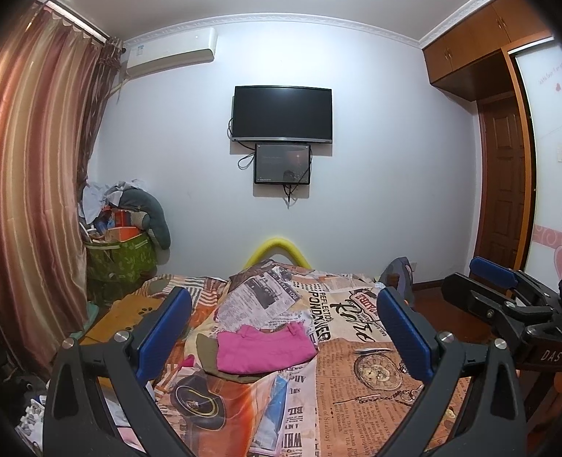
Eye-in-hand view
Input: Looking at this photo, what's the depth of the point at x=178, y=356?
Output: ~59.0 cm
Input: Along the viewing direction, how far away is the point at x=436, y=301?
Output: ~165.1 cm
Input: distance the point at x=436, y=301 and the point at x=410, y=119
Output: ~169.4 cm
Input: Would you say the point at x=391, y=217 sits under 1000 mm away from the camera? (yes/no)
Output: no
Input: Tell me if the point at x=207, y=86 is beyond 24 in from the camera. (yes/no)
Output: yes
